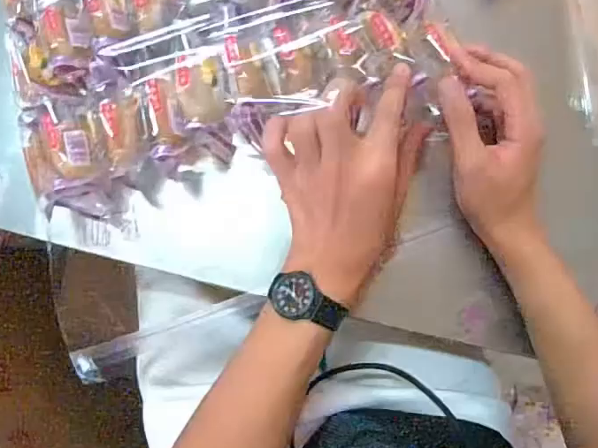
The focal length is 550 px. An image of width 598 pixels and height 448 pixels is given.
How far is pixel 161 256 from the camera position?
16.83 inches

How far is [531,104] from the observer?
359 mm

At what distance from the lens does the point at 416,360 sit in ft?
1.65

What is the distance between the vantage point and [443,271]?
16.34 inches

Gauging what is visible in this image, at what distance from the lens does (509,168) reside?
14.08 inches

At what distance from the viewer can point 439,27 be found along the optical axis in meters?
0.36

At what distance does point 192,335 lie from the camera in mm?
520

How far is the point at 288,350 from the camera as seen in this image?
354mm

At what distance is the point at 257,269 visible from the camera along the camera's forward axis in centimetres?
45.1
